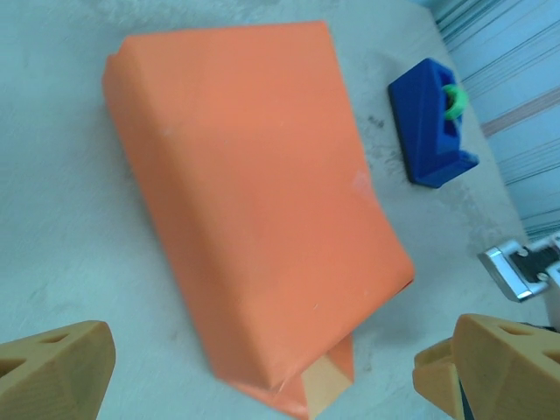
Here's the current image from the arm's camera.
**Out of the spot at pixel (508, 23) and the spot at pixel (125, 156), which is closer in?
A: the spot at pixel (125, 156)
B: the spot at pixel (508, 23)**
A

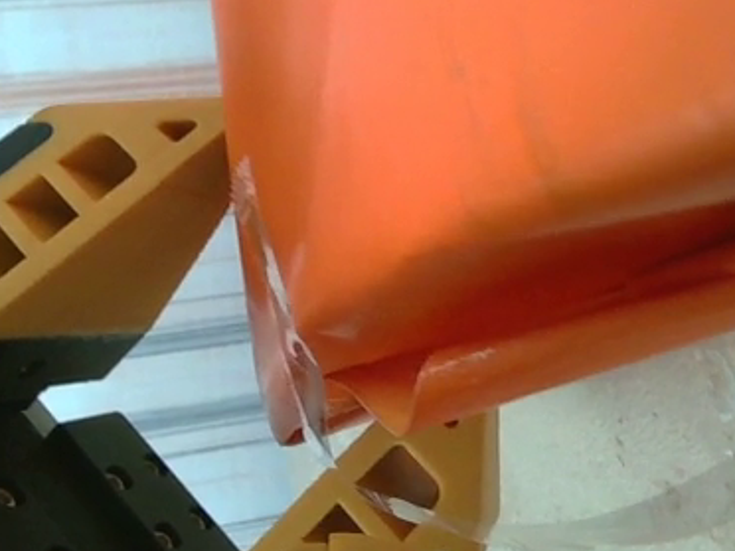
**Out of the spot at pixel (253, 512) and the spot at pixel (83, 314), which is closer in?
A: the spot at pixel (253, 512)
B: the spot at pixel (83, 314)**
B

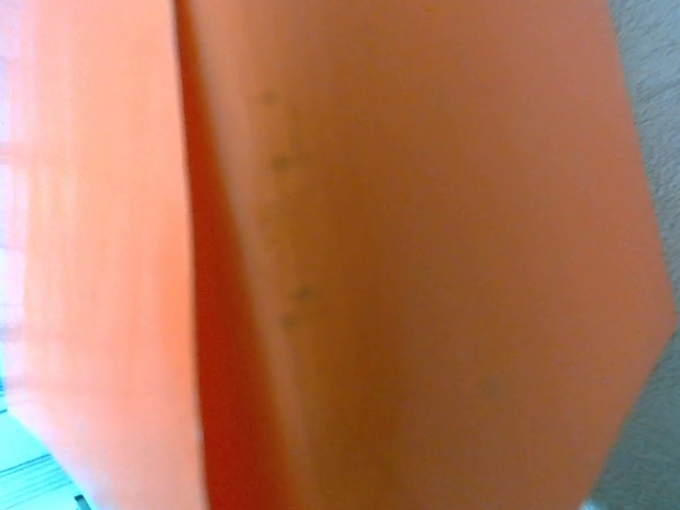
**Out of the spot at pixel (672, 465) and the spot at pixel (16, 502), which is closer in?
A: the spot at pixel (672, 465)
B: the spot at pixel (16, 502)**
A

